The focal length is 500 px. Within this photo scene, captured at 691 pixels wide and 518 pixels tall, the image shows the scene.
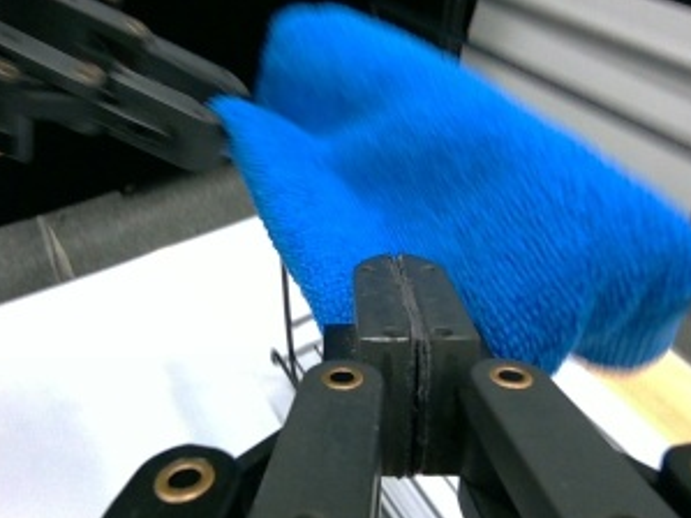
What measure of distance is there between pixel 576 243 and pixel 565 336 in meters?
0.03

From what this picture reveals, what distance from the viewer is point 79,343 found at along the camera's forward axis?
40.6 centimetres

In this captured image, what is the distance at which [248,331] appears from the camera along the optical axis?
0.42m

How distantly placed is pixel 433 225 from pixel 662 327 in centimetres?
6.2

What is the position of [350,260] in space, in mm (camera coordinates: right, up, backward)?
(1, 0, -124)

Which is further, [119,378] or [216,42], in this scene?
[216,42]

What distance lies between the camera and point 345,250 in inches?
5.01

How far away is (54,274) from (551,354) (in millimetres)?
1449

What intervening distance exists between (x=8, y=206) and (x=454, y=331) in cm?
145.8

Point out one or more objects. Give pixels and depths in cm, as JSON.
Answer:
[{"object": "blue cloth", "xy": [509, 204], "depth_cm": 12.8}]

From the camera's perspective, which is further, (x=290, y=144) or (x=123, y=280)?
(x=123, y=280)

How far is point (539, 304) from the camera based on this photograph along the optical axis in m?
0.10

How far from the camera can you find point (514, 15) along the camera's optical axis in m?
1.49

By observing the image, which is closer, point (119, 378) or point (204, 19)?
point (119, 378)

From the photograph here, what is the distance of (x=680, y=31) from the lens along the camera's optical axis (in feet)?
3.73

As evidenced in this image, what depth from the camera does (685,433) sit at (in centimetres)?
37.8

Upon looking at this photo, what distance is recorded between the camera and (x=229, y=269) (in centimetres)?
47.0

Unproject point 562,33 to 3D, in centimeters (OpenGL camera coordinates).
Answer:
(60.2, 62.5, -138.3)
